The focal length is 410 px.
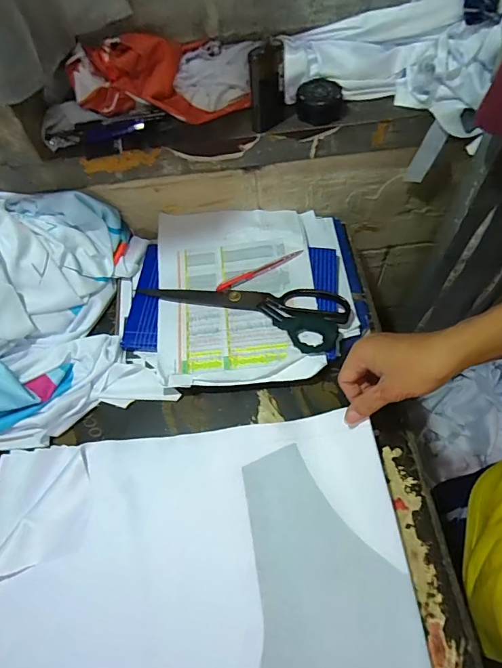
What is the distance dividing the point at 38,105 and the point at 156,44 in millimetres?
170

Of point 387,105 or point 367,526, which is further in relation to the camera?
point 387,105

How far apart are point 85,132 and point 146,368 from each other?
31.1 centimetres

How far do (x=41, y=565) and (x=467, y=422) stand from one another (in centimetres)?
95.1

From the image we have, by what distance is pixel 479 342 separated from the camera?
1.219ft

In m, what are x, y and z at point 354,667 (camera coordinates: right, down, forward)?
(0.099, 0.319, 0.392)

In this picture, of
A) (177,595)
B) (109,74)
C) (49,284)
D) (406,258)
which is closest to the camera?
(177,595)

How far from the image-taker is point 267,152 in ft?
1.79

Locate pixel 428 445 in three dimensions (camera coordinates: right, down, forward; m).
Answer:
(0.457, 0.287, 1.058)

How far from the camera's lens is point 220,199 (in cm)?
61.2

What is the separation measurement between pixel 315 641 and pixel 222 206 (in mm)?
553

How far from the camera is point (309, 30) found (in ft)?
1.65

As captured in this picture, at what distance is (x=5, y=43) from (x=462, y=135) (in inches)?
20.86

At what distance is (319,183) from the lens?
0.61 metres

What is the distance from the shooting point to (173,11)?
472 mm

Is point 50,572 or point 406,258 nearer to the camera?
point 50,572

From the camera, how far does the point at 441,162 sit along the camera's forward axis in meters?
0.59

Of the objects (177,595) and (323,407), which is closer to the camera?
(177,595)

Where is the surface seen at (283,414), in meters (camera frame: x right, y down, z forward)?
(0.041, 0.102, 0.518)

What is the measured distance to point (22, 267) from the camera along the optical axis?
546 mm

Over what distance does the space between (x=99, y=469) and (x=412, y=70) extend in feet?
2.05

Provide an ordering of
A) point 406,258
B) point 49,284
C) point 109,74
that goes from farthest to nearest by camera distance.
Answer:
1. point 406,258
2. point 49,284
3. point 109,74

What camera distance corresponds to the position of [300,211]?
0.65m
